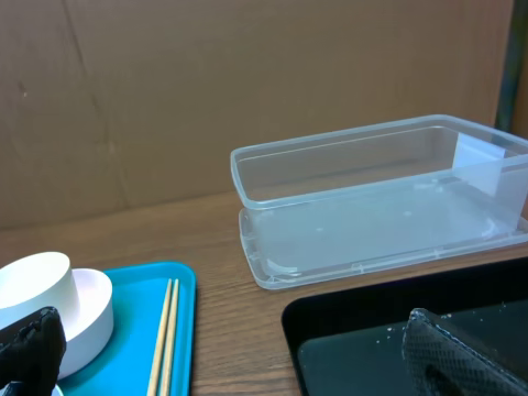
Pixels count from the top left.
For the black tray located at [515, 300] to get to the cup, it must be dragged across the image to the left.
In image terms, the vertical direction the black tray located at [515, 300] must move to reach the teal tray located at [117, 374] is down.
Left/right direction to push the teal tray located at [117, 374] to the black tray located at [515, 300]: right.
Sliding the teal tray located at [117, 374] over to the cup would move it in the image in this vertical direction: up.
